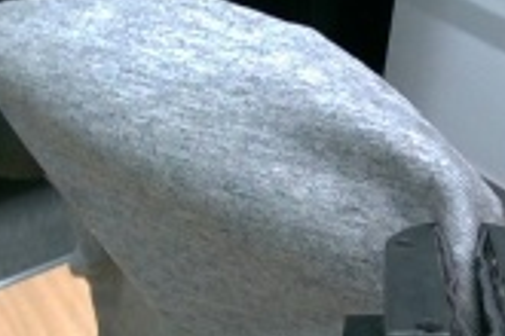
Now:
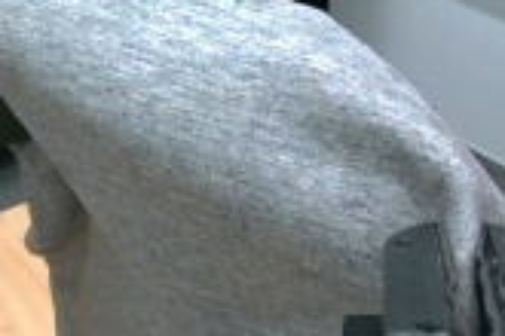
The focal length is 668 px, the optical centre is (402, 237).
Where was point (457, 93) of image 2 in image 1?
[499, 138]
